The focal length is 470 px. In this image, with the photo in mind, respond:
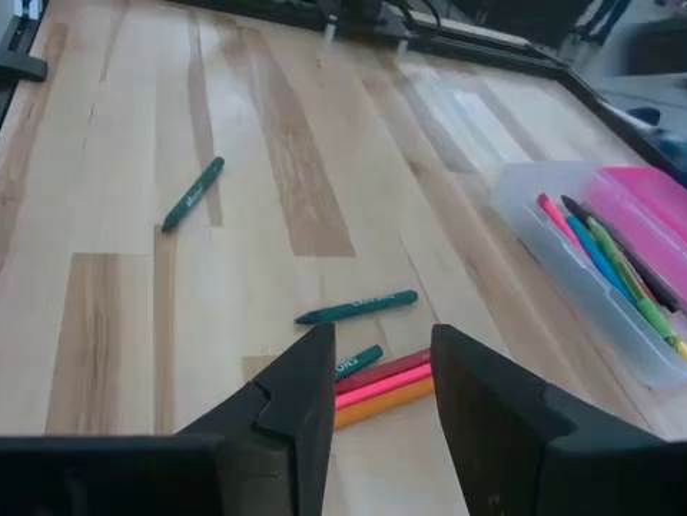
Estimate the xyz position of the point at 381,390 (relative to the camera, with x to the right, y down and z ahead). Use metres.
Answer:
(0.020, 0.072, 0.252)

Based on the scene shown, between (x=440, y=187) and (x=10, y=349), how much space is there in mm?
343

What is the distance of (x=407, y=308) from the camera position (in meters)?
0.308

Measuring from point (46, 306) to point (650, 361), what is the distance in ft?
1.224

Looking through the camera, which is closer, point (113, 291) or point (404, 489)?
point (404, 489)

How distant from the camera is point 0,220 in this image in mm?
263

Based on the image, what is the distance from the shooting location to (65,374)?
0.214m

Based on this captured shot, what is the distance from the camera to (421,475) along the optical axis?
231 millimetres

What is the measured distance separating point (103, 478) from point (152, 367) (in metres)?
0.211

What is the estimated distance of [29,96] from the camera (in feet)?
1.134

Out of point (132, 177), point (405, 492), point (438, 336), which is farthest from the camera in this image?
point (132, 177)

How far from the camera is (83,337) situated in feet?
0.753

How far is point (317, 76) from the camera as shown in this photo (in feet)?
1.687

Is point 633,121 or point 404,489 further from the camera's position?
point 633,121

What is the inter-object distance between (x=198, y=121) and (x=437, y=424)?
0.301 m

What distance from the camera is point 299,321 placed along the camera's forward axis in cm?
27.3

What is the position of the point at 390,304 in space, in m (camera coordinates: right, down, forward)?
(0.030, 0.030, 0.301)

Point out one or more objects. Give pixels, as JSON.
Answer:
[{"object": "clear tray", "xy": [661, 273]}]
